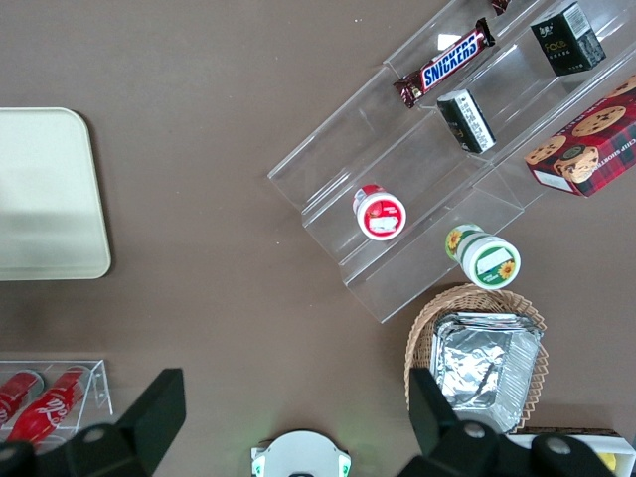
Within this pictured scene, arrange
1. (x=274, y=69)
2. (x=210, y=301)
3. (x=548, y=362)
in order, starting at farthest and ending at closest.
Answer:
(x=548, y=362) > (x=210, y=301) > (x=274, y=69)

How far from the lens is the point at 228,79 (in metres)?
0.550

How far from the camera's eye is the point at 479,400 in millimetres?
680

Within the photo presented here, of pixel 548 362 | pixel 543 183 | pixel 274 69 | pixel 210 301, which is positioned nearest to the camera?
pixel 543 183

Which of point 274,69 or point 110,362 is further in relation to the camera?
point 110,362

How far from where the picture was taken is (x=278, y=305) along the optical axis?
659 mm

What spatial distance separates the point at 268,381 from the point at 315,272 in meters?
0.225

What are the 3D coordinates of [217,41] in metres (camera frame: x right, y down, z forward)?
(-0.144, -0.262, 0.534)

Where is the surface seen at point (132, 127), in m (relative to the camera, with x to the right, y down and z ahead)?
(-0.272, -0.154, 0.564)

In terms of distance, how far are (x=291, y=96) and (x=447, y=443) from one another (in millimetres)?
530

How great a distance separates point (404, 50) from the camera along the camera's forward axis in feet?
1.766

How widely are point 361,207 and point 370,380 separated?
1.385ft

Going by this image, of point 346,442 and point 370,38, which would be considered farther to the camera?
point 346,442

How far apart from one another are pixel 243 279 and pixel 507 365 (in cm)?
45.6

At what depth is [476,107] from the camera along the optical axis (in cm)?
42.4

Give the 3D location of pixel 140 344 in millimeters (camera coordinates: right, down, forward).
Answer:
(-312, 185, 674)

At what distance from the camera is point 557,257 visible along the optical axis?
65.0 centimetres

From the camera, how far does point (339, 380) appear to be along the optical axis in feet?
2.317

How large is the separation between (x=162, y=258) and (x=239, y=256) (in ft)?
0.401

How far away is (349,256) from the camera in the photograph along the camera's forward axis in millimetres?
616

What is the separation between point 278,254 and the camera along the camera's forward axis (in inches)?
24.88

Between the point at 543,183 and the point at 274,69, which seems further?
the point at 274,69

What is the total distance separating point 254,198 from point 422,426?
1.676 feet
